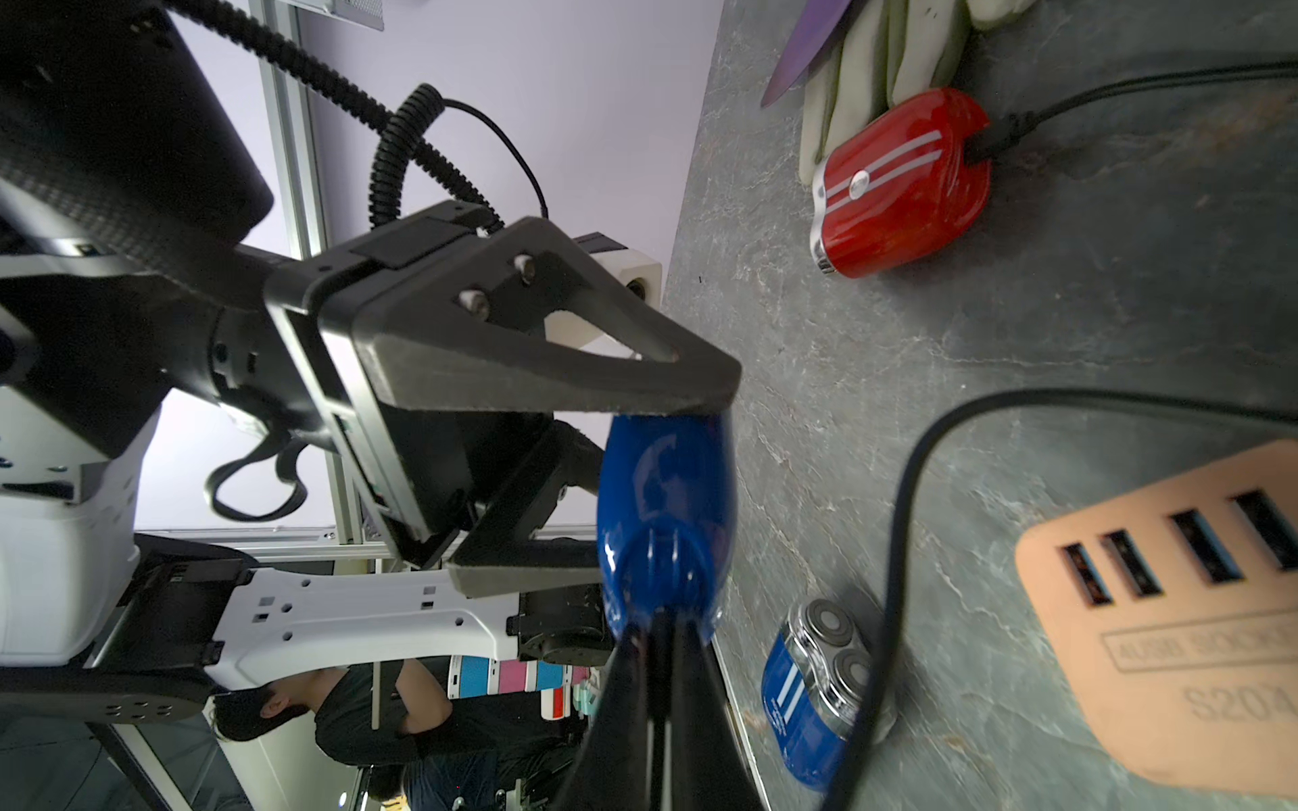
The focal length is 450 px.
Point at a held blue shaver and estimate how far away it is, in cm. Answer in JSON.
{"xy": [663, 505], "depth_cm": 9.3}
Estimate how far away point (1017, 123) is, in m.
0.137
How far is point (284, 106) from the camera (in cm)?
41.8
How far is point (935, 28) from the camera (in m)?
0.175
